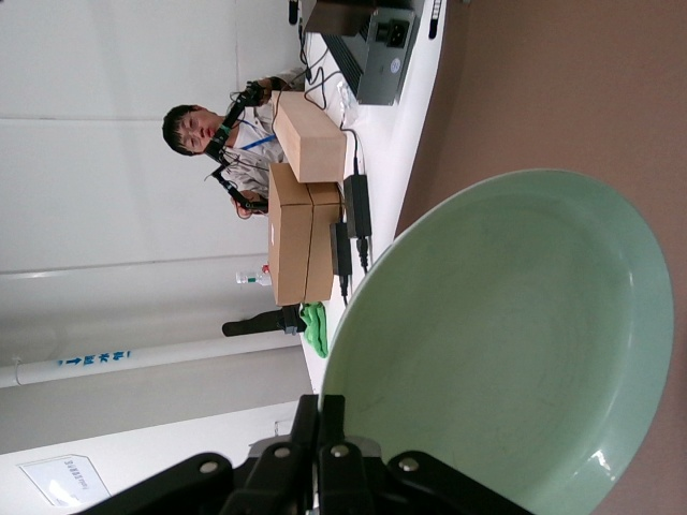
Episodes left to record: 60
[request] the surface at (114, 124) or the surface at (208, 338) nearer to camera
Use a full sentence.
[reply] Of the surface at (114, 124) and the surface at (208, 338), the shallower in depth is the surface at (114, 124).
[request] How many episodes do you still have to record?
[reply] 60 episodes
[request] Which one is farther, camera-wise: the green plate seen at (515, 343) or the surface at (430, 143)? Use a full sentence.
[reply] When the green plate seen at (515, 343) and the surface at (430, 143) are compared by camera distance, the farther is the surface at (430, 143).
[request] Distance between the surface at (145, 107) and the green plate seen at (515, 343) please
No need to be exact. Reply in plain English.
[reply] Straight-line distance, the surface at (145, 107) to the green plate seen at (515, 343): 2.1m.
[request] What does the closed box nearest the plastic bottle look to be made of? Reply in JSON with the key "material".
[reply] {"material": "cardboard"}
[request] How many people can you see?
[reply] One person
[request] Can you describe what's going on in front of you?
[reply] My black gripper is at the edge of a pale green plate, and the view is turned on its side. Beyond it is a white table with boxes, black power adapters, cables and a grey metal unit. A person in a light top sits behind the table holding black jointed devices, with a white wall and a pipe behind them.
